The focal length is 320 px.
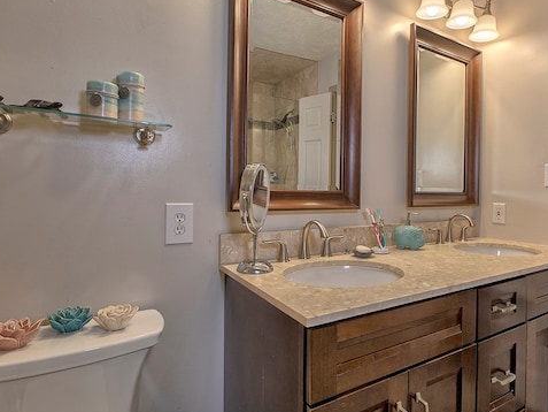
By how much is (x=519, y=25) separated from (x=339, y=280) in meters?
1.63

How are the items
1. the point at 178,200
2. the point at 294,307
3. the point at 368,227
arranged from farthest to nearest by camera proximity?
the point at 368,227, the point at 178,200, the point at 294,307

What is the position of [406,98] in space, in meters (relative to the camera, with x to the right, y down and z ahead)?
(0.64, -0.52, 1.51)

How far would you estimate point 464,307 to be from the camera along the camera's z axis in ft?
2.97

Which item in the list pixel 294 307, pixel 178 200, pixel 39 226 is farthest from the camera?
pixel 178 200

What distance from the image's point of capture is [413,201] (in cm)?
152

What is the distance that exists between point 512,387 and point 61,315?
1.36 meters

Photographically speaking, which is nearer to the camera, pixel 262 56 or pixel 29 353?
pixel 29 353

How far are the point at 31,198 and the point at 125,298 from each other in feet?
1.19

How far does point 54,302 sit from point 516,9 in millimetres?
2343

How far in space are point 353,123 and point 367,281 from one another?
0.64 meters

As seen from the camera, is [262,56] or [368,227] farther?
[368,227]

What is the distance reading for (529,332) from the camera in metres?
1.07

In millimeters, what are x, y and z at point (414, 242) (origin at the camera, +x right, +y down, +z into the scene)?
(614, 156, 1382)

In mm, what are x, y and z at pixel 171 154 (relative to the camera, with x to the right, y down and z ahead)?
(-317, -161, 1032)

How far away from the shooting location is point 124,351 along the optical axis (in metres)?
0.80

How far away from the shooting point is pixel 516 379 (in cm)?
104

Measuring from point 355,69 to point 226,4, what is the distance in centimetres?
56

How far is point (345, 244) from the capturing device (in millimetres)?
1329

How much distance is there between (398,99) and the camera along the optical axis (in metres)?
1.49

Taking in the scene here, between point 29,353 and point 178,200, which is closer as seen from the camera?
point 29,353

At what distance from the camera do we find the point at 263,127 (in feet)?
3.85

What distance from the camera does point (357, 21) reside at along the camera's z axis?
4.32 ft
